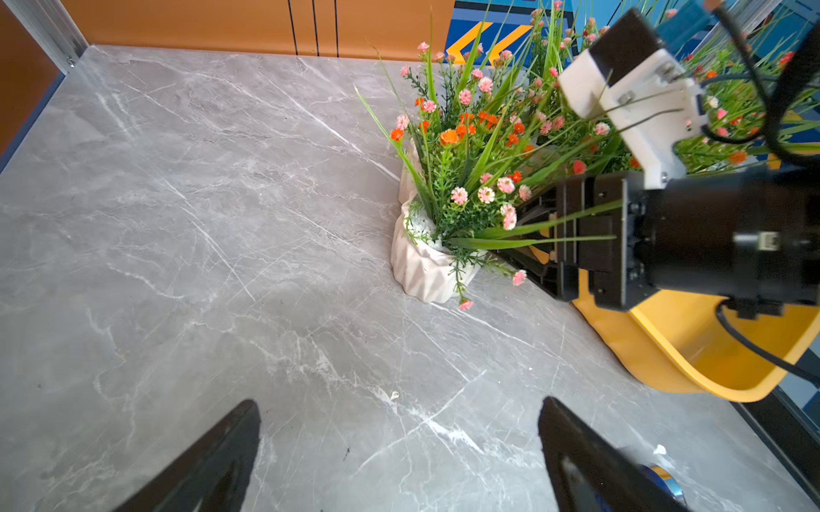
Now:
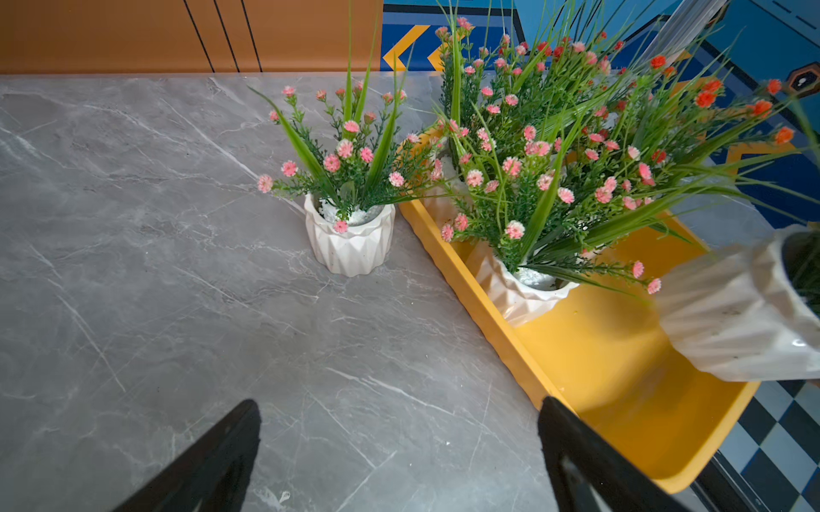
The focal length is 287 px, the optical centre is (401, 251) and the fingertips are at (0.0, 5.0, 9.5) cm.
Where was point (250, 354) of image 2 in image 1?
[355, 281]
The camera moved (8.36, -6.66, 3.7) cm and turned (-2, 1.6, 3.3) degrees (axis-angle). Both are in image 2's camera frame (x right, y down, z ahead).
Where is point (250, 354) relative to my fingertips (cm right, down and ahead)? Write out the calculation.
In image 1: (355, 281)
Lens distortion: small
Without the rotation = (355, 281) rotated by (2, -1.6, -3.3) degrees = (348, 274)
Parallax in x = 348 - 250 = 98 px
Pixels from centre = 348 - 401 = -53 px
Depth = (focal length × move right - pixels from centre × move ahead) / parallax = (287 × 8.36 - (-53) × 3.7) / 98 = (2399.32 - (-196.1)) / 98 = 2595.42 / 98 = 26.5 cm
Right of the camera ≈ -13.9 cm
Down from the camera ≈ 8.9 cm
From the fingertips = (right, down, depth) - fingertips = (-13.9, 8.9, 26.5) - (0.0, 5.0, 9.5) = (-13.9, 3.9, 17.0) cm
Between the fingers? no
